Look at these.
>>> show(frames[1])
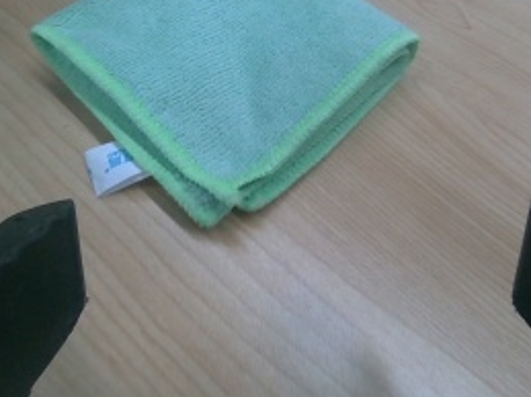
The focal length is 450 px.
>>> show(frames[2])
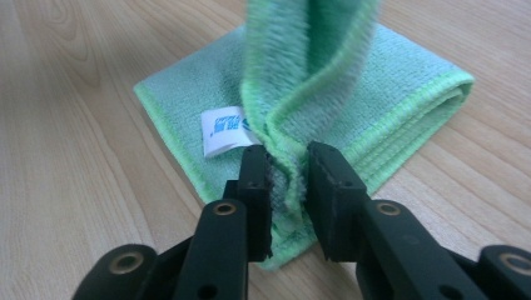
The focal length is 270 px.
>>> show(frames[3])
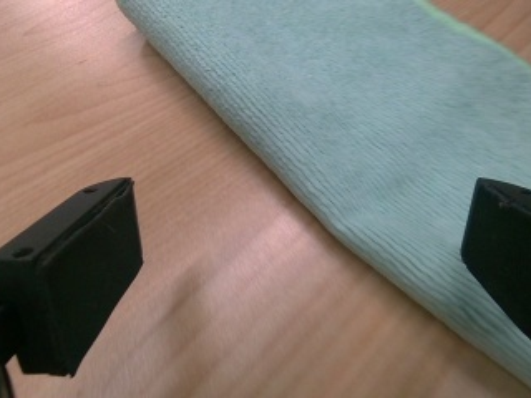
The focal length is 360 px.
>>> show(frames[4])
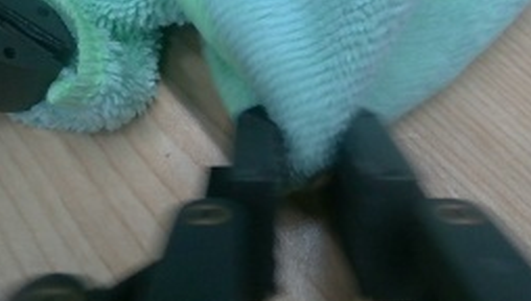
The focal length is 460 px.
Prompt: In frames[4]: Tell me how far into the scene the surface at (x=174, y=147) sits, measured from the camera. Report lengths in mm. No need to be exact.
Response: 119 mm

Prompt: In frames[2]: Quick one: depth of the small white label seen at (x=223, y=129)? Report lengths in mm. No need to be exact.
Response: 104 mm

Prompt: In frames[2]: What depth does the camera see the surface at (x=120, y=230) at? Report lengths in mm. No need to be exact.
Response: 128 mm

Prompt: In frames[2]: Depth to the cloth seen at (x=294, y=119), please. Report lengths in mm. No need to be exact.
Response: 98 mm

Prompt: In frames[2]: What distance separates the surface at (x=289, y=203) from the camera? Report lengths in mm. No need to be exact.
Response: 88 mm

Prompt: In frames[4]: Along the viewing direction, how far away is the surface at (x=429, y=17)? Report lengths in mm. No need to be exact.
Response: 98 mm

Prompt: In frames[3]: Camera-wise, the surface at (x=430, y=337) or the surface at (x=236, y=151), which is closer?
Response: the surface at (x=430, y=337)

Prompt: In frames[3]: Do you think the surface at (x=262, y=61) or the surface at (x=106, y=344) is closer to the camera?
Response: the surface at (x=106, y=344)

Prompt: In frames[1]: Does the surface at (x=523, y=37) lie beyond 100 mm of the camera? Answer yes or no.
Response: yes

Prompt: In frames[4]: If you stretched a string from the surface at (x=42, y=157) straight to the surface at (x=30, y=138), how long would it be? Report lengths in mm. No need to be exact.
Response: 7 mm

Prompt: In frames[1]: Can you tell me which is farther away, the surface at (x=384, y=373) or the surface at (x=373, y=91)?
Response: the surface at (x=373, y=91)

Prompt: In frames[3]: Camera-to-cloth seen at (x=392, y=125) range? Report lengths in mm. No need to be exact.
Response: 146 mm

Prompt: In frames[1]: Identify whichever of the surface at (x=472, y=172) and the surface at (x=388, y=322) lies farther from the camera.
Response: the surface at (x=472, y=172)

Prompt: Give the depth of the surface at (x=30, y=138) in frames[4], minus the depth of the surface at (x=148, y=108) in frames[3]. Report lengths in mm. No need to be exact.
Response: -38 mm

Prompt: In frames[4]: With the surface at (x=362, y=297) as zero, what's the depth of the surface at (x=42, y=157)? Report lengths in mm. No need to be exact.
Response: 41 mm

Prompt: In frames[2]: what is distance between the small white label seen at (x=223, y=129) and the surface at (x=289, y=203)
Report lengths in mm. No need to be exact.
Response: 38 mm

